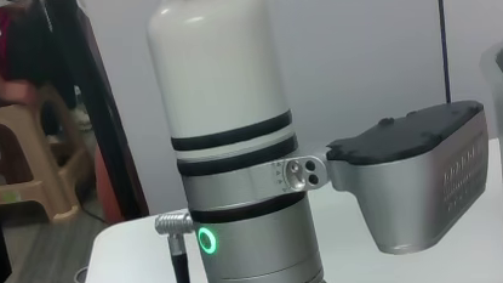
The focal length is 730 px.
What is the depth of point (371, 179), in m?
0.324
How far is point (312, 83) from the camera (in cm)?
87.4
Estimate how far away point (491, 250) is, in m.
0.615
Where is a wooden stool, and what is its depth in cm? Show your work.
Pixel: (53, 182)
Endpoints: (14, 104), (59, 220)
Size in pixels = sqrt((59 - 14)^2 + (220 - 104)^2) = 124 px
True size: about 45.4 cm
Distance = focal length * true size / size in pixels = 730 * 45.4 / 124 = 267.3 cm
